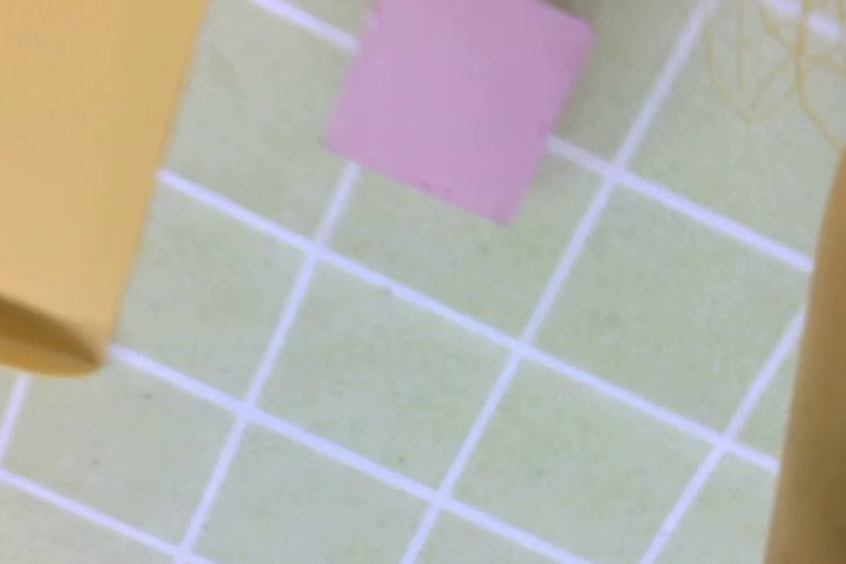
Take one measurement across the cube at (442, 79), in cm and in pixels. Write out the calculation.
True span ≈ 3.4 cm
Edges: (360, 44), (553, 127)
Span in the image = √((553 − 360)² + (127 − 44)²) = 210 px
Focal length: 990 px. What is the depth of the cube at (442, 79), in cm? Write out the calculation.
Distance = focal length × true span / span in the image = 990 × 3.4 / 210 = 16.0 cm
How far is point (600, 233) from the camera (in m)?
0.20
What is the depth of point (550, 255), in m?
0.20
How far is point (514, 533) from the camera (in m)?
0.23
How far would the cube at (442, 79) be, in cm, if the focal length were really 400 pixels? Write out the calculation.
Distance = focal length × true span / span in the image = 400 × 3.4 / 210 = 6.5 cm
